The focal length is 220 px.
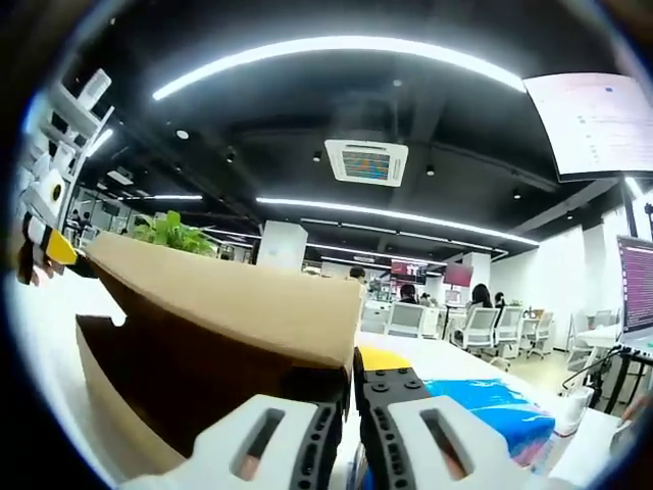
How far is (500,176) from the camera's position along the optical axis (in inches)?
89.85

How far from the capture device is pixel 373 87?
1596 millimetres

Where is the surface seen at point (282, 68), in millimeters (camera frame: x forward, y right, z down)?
(1433, -576, -1690)

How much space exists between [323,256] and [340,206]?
5.161 ft

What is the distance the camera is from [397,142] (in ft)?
7.343

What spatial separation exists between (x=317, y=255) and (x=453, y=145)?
12.546 feet

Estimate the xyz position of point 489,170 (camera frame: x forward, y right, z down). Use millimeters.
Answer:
(2276, 1970, -1045)

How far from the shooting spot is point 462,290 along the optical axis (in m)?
3.459

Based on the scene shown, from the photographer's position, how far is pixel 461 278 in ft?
10.298

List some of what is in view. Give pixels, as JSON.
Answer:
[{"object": "lid", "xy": [235, 295]}]

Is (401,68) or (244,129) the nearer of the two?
(401,68)

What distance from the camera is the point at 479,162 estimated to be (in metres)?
2.200

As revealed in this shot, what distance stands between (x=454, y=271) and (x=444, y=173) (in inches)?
62.23

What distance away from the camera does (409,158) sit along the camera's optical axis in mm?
2470

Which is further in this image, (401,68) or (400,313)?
(400,313)

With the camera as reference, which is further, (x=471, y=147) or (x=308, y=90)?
(x=471, y=147)

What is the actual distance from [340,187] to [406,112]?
1781 mm

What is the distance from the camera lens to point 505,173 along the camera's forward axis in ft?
7.187
